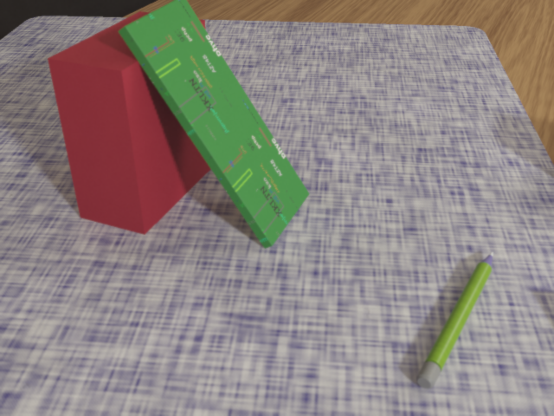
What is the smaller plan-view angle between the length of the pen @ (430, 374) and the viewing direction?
31 deg
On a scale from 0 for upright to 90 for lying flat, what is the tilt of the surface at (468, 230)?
90 deg
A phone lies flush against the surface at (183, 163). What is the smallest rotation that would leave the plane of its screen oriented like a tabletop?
90 deg
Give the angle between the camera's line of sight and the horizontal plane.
33 deg
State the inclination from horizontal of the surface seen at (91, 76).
90 deg
